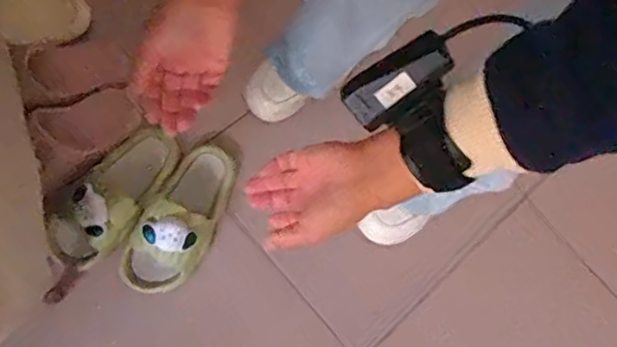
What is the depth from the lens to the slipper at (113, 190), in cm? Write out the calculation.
Opposite edges: (49, 248), (180, 150)
True size parallel to the image plane ≈ 23.5 cm
Size in the image = √((180 - 49)² + (248 - 150)²) = 164 px
Focal length ≈ 570 px
Distance = focal length · true size / size in the image = 570 · 23.5 / 164 = 81.7 cm
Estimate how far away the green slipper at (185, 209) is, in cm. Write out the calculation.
Opposite edges: (213, 143), (144, 293)
True size parallel to the image plane ≈ 24.2 cm
Size in the image = √((213 - 144)² + (293 - 143)²) = 165 px
Distance = focal length · true size / size in the image = 570 · 24.2 / 165 = 83.6 cm
